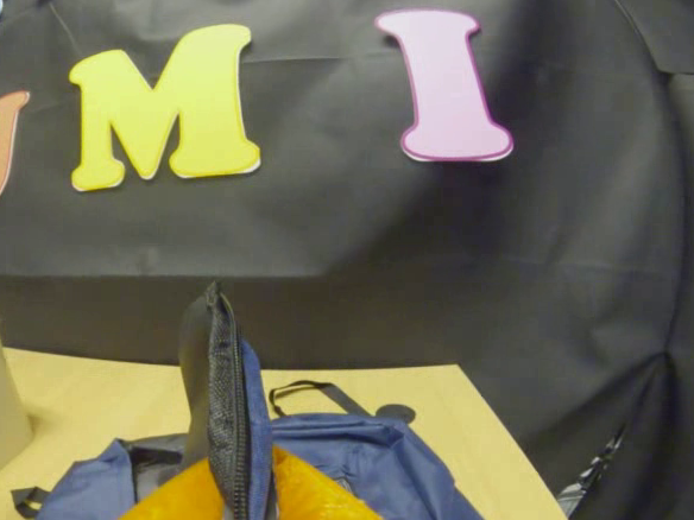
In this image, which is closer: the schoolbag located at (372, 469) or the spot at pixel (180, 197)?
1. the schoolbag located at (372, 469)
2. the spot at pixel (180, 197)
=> 1. the schoolbag located at (372, 469)
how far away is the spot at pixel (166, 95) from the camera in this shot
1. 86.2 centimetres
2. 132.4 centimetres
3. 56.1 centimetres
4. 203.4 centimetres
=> 3. 56.1 centimetres
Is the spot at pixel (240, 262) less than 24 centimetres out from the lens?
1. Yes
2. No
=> 2. No
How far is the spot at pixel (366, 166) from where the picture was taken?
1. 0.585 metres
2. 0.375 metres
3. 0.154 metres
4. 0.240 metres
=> 1. 0.585 metres
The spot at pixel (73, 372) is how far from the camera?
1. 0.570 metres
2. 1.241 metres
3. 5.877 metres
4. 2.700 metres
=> 1. 0.570 metres
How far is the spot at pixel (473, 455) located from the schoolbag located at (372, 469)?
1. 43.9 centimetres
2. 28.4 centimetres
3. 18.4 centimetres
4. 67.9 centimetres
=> 3. 18.4 centimetres
